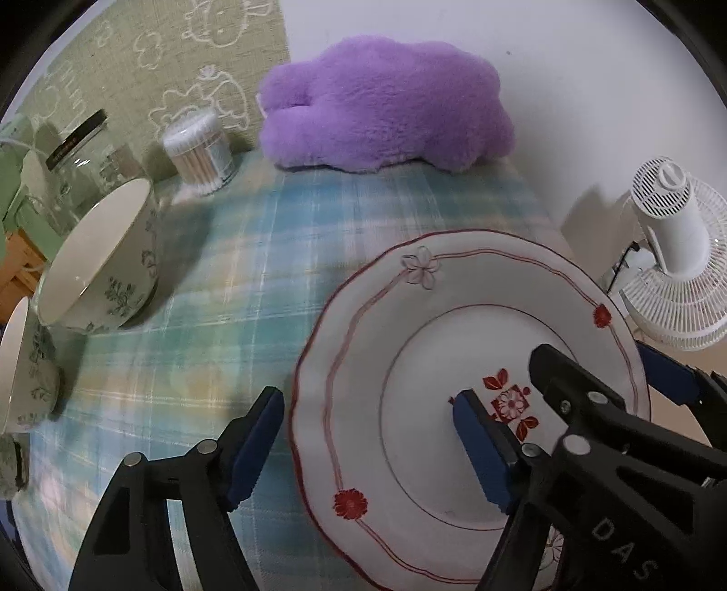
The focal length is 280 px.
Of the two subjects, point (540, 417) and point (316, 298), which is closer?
point (540, 417)

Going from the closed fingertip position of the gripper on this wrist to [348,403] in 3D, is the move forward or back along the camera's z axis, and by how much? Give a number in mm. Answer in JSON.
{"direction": "back", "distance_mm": 26}

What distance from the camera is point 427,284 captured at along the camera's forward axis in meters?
0.128

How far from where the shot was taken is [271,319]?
0.150 metres

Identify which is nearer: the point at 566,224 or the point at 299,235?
the point at 299,235

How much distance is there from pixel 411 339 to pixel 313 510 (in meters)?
0.087

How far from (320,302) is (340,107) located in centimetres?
15.0

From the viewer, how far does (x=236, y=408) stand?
0.127 metres

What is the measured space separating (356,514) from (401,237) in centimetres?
15.5

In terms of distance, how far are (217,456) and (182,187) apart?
0.296 m

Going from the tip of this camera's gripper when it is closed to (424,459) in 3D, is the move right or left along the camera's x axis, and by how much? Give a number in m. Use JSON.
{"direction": "right", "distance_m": 0.026}

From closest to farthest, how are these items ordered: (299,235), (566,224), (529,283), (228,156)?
(529,283), (299,235), (228,156), (566,224)

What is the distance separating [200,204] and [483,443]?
0.276 metres

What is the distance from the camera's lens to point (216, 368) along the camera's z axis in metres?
0.137

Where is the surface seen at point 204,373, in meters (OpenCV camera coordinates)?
(-0.091, 0.032, 0.136)

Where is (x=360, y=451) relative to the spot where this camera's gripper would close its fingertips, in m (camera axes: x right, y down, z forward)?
(-0.002, 0.017, -0.031)

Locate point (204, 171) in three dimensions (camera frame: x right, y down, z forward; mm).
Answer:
(-148, -133, 199)

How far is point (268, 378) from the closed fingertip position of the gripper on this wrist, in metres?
0.050

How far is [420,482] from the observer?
0.108 meters

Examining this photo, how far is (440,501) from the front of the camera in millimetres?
103

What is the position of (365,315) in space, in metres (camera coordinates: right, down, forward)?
(0.000, 0.000, 0.117)

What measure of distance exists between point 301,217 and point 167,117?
23.3cm

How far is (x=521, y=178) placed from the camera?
0.680 ft

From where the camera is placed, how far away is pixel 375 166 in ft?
0.664

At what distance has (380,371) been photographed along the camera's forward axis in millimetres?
121

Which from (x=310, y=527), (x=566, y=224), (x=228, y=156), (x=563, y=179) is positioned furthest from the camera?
(x=566, y=224)

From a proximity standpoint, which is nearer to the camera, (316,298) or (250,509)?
(250,509)
